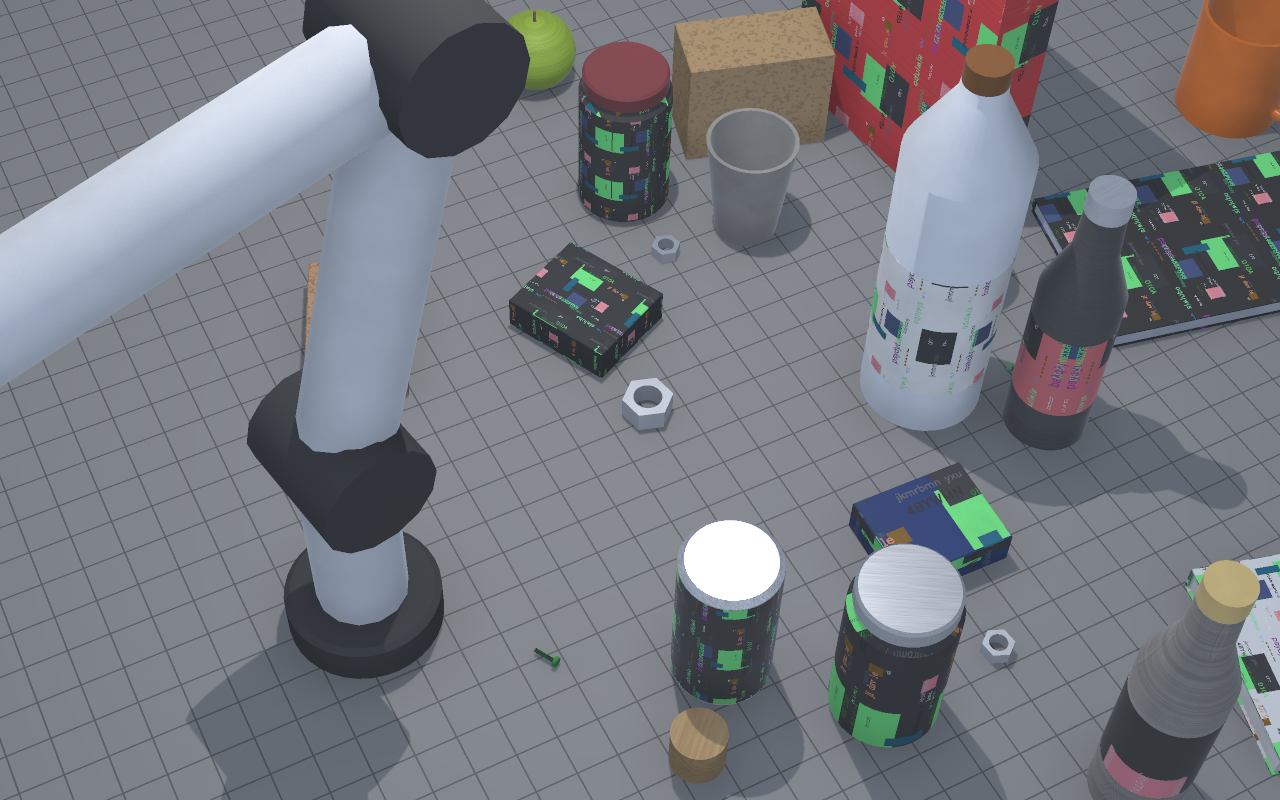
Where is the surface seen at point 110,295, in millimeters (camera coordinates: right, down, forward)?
(-247, -49, 902)

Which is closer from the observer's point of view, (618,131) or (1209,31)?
(618,131)

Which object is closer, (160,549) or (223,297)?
(160,549)

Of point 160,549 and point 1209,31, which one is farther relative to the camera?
point 1209,31

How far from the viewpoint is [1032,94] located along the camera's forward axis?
1439mm

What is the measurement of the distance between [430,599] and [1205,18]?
0.776 metres

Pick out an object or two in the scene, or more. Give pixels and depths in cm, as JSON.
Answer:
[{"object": "nut", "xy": [665, 243], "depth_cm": 148.7}, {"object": "cup", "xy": [750, 192], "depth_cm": 143.7}]

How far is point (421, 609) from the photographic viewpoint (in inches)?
48.91

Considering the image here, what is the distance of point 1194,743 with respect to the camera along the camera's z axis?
3.651 feet

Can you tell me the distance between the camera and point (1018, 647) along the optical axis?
1.276 m

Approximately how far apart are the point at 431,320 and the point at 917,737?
1.575 ft

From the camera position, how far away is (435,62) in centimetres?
90.8

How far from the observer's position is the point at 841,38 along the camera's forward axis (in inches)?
60.04

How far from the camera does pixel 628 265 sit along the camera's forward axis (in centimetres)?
147.8

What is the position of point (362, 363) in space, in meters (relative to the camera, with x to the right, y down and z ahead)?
(-0.151, -0.020, 1.055)

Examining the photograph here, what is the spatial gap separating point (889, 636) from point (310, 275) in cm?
54.2

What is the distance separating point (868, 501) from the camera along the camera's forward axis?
1.313 m

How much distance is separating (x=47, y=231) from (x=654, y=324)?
61.9 centimetres
